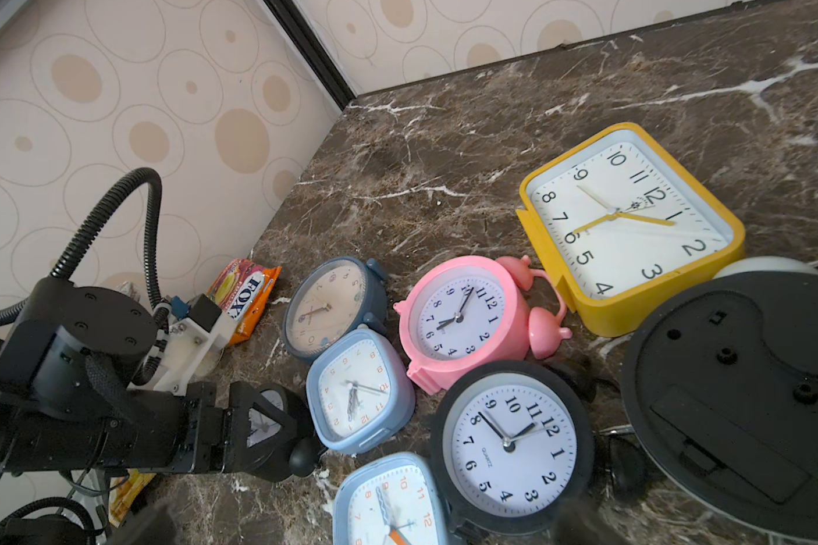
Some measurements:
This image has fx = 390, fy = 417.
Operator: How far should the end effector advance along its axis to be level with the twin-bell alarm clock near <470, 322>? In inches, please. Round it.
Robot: The twin-bell alarm clock near <470, 322> is 9 inches ahead.
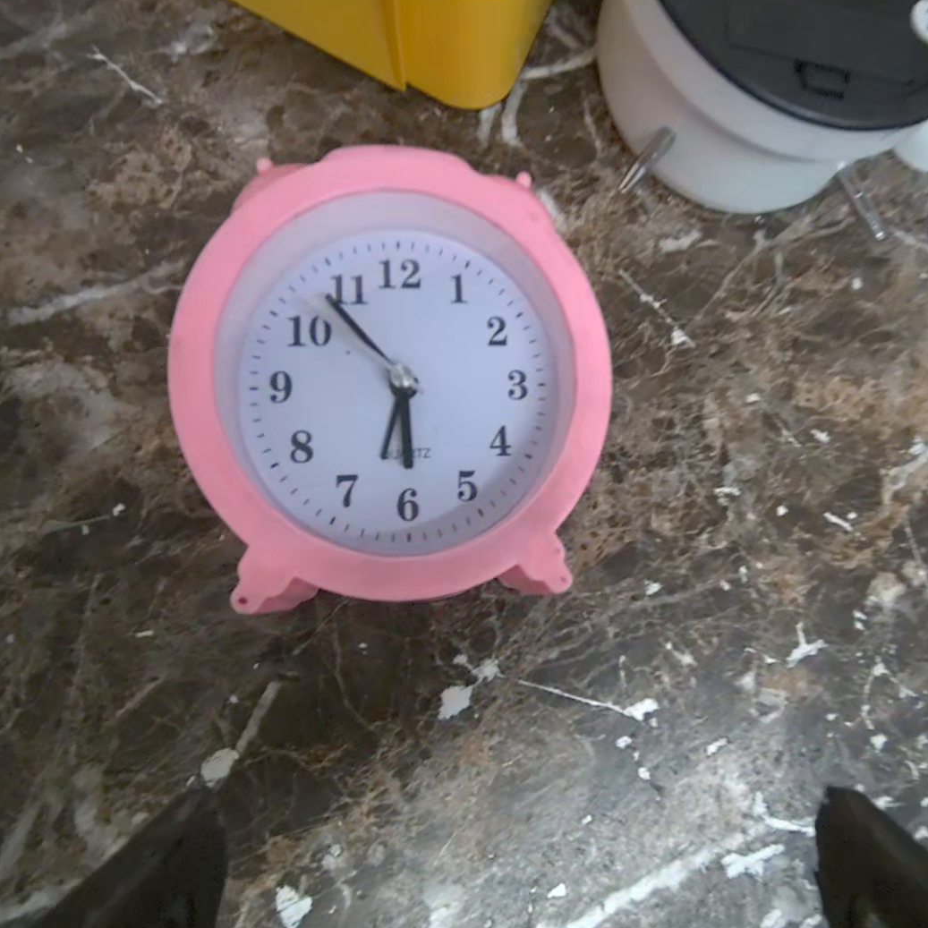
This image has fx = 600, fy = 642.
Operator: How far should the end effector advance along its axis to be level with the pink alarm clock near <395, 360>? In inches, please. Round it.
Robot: The pink alarm clock near <395, 360> is 4 inches ahead.
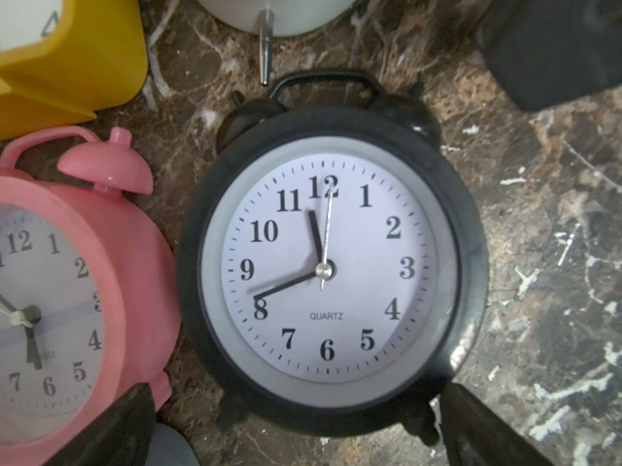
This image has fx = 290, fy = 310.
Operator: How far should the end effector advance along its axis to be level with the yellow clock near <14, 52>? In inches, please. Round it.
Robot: The yellow clock near <14, 52> is 2 inches ahead.
